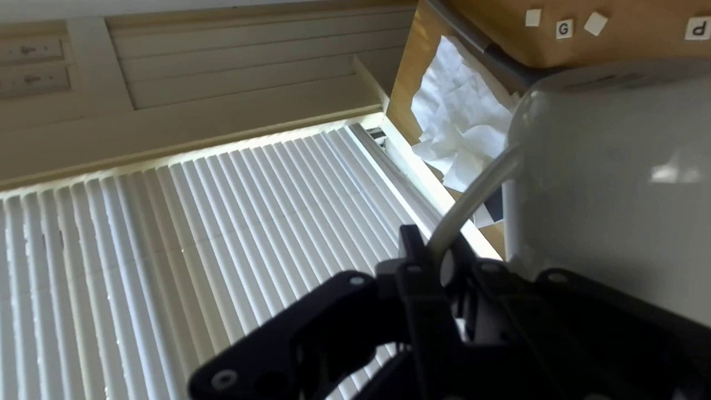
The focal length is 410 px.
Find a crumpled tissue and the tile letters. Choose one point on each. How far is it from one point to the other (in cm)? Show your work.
Crumpled tissue: pixel (461, 117), depth ≈ 59.8 cm
Tile letters: pixel (564, 28), depth ≈ 46.0 cm
Gap in the image plane ≈ 10.8 cm
Depth gap = 59.8 − 46.0 = 13.8 cm
Distance = √(gap in the image plane² + depth gap²) = √(10.8² + 13.8²) = 17.5 cm
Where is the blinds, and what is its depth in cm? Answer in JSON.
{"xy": [221, 249], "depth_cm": 65.1}
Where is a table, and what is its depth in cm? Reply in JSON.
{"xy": [644, 33], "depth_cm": 40.0}
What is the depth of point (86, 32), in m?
0.87
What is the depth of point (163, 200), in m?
0.69
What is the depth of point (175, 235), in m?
0.65
